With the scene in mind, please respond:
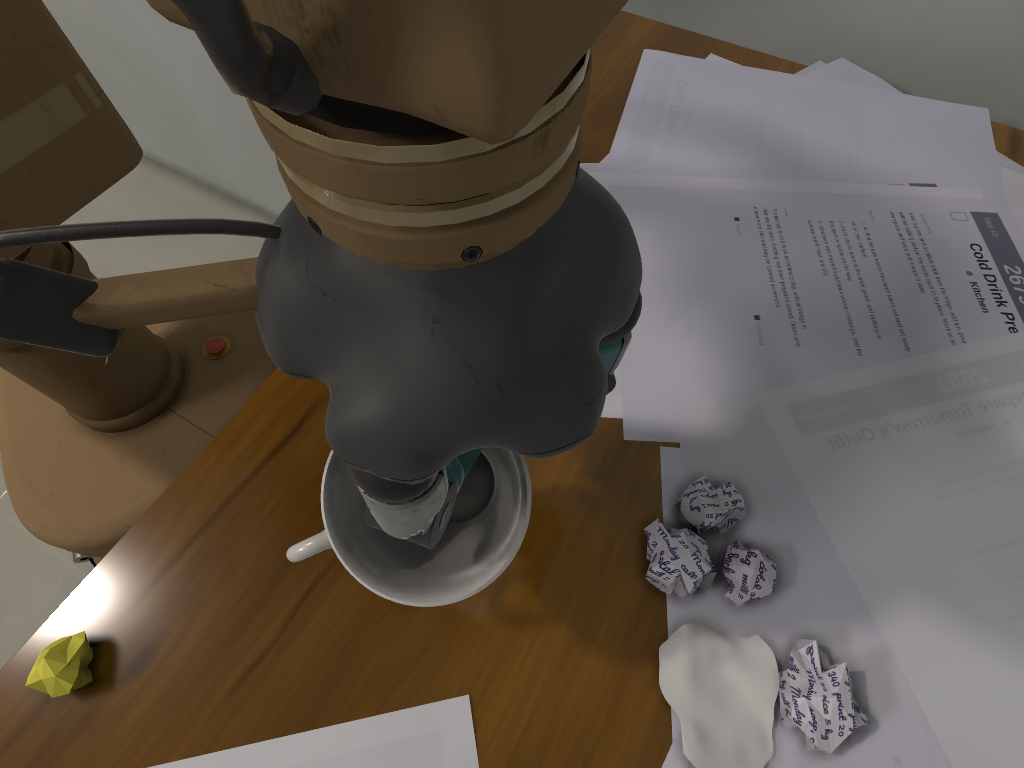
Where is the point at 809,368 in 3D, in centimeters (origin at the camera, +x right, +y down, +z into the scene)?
(18.4, -1.0, 33.7)

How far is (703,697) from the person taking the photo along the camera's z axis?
0.250 meters

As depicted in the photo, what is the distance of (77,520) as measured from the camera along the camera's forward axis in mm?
783

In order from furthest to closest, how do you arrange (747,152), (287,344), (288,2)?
(747,152) > (287,344) > (288,2)

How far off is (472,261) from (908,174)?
473mm

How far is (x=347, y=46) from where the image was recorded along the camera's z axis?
0.064m

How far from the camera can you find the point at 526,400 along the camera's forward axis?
0.396ft

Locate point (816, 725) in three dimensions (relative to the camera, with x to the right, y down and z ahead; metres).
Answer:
(0.129, 0.144, 0.230)

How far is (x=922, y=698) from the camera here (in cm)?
25.0

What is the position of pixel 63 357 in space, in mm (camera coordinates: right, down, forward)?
(-576, -34, 698)

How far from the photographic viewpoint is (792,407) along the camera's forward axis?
0.324 metres

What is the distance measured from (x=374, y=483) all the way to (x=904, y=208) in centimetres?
44.8

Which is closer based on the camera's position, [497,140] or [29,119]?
[497,140]

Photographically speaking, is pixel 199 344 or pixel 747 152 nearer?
pixel 747 152

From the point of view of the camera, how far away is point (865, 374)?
1.100ft

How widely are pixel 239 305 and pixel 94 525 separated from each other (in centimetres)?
86.7

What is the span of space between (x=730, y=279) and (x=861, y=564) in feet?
0.625

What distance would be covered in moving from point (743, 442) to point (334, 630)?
242mm

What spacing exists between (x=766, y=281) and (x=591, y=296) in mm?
289

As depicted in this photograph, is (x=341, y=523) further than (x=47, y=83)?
No

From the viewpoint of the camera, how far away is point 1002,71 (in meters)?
0.477

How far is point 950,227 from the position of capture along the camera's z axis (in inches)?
15.53

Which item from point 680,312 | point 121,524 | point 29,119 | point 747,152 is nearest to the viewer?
point 680,312
